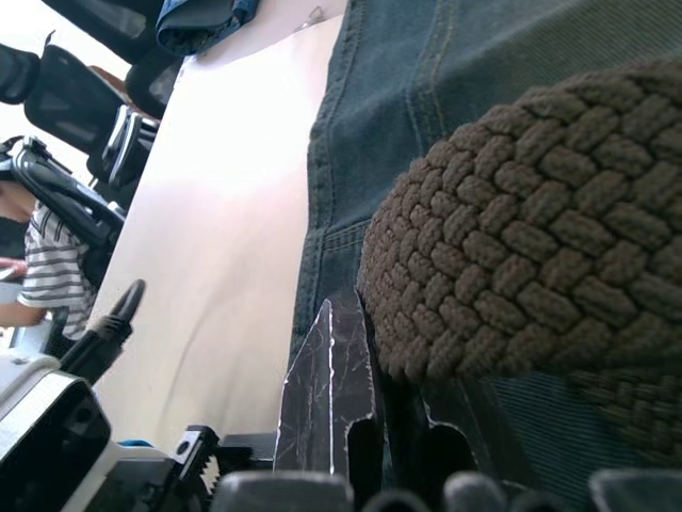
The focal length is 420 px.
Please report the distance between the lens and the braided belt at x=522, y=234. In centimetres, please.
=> 5.6 centimetres.
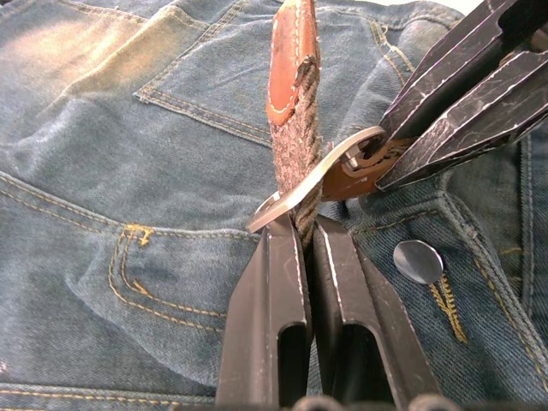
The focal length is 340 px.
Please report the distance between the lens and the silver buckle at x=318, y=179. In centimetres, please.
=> 8.6 centimetres.
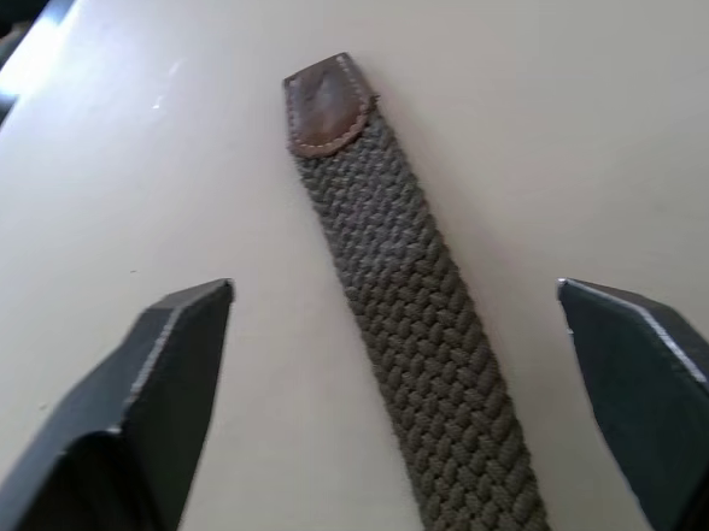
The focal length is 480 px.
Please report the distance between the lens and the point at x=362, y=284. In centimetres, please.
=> 13.9 centimetres.
